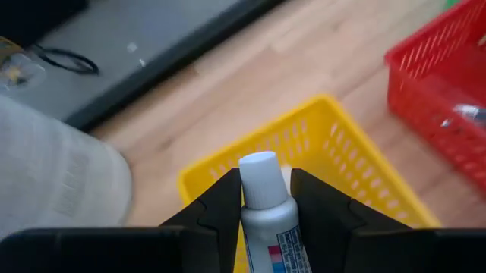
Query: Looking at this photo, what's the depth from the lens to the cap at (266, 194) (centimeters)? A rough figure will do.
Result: Close to 9cm.
